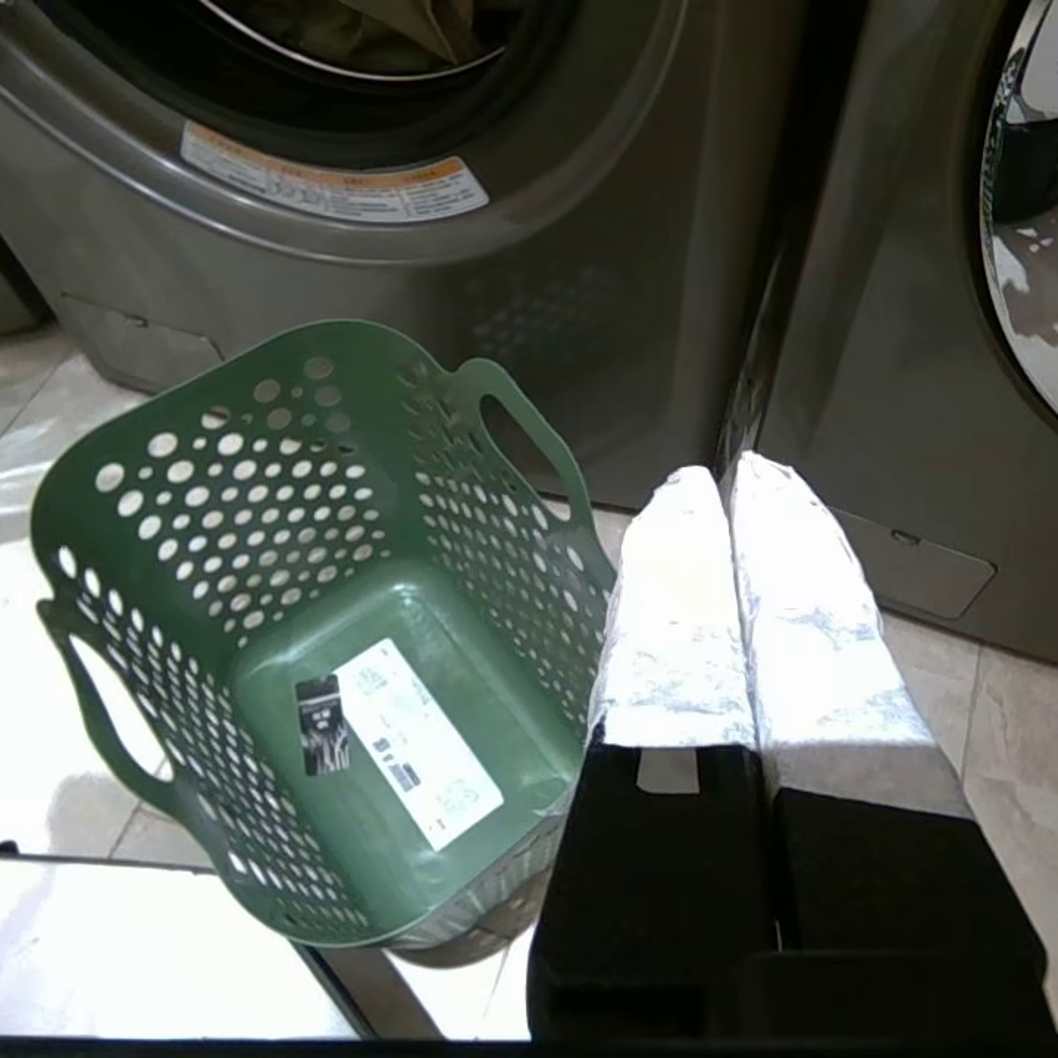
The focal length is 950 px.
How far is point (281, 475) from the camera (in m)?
0.756
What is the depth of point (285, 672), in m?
0.871
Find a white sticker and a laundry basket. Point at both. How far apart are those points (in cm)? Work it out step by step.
White sticker: at (444, 788), depth ≈ 82.9 cm
Laundry basket: at (326, 582), depth ≈ 88.1 cm
Offset in the image plane ≈ 21.5 cm
Depth offset = 88.1 - 82.9 = 5.2 cm
Straight-line distance = sqrt(offset in the image plane^2 + depth offset^2) = sqrt(21.5^2 + 5.2^2) = 22.1 cm
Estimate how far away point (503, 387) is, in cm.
59.6
